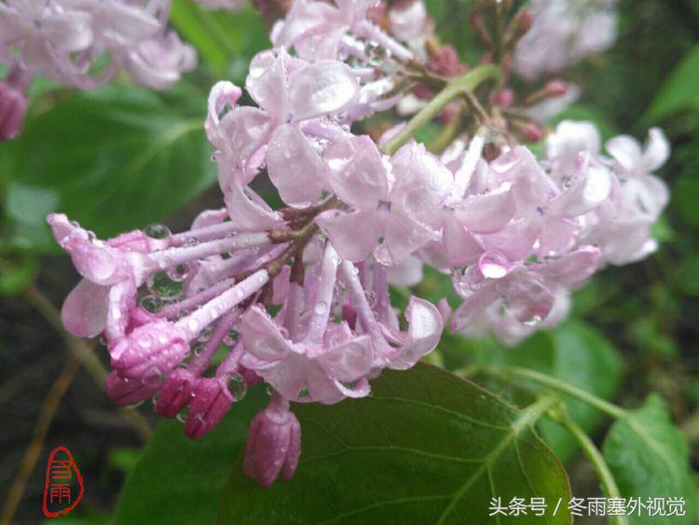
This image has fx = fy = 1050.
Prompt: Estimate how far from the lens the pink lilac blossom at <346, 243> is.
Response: 12.9 centimeters

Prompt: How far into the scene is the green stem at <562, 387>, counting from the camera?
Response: 18.1 centimeters

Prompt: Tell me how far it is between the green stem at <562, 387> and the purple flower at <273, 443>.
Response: 6.7 centimeters

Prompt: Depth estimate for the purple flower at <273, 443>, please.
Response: 13.3 centimeters

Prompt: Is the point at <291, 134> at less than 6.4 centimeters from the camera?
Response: Nope

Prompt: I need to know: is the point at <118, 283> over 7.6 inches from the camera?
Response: Nope

